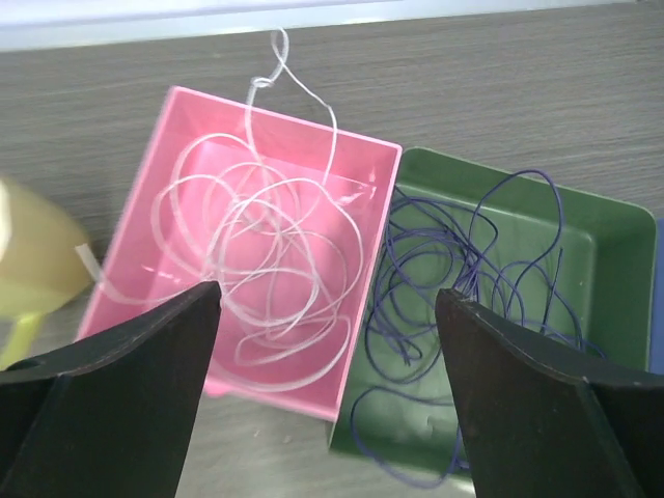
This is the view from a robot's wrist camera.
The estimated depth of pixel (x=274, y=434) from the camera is 283 millimeters.
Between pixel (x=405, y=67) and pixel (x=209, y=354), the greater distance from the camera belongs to pixel (x=405, y=67).
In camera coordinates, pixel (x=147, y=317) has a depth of 107 millimeters.
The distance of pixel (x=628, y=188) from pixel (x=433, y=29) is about 217 millimeters.
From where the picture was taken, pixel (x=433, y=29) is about 360 millimeters away.
